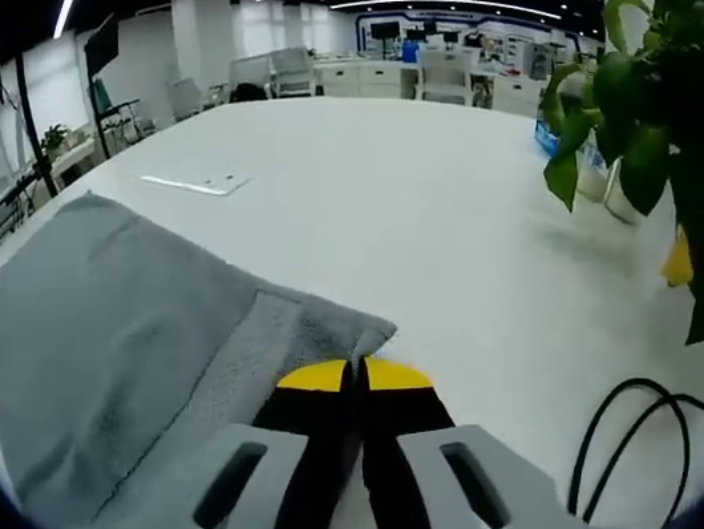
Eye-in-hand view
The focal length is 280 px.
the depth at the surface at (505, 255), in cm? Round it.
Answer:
21 cm
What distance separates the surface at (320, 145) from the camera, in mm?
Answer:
423 mm
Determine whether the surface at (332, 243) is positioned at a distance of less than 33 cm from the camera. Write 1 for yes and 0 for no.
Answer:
1
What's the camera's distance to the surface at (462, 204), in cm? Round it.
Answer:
27 cm
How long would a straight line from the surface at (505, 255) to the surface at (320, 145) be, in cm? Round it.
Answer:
33 cm
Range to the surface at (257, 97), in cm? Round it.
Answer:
220 cm
